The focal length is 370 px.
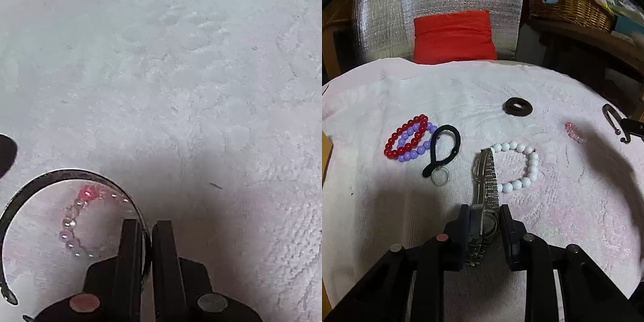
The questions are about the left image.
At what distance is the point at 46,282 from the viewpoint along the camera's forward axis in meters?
0.191

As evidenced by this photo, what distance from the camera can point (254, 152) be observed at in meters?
0.203

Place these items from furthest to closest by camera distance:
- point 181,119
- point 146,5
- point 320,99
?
point 146,5, point 181,119, point 320,99

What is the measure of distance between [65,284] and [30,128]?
12.9 centimetres

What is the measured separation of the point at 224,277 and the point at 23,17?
38.5cm

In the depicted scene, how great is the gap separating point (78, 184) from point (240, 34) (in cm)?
15.7

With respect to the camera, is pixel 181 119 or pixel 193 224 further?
pixel 181 119

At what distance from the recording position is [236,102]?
0.226m

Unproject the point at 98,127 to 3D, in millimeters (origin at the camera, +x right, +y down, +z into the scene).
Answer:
(-42, -22, 247)

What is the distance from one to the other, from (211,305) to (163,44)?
0.763ft

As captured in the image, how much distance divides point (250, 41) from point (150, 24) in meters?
0.092

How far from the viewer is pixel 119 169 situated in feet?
0.733

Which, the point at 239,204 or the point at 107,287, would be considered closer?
the point at 107,287

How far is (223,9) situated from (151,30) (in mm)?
63

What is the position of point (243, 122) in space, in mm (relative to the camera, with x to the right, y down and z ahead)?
(49, -22, 216)

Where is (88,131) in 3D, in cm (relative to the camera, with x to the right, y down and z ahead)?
(-4.9, -1.9, 24.8)

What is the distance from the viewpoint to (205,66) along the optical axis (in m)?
0.252

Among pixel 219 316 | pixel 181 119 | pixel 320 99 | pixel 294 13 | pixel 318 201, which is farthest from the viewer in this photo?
pixel 294 13

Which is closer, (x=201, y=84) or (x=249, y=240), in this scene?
(x=249, y=240)

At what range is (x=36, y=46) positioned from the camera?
0.344 m

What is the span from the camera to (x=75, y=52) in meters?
0.311

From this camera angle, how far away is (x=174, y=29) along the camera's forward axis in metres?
0.287

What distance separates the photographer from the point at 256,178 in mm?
193
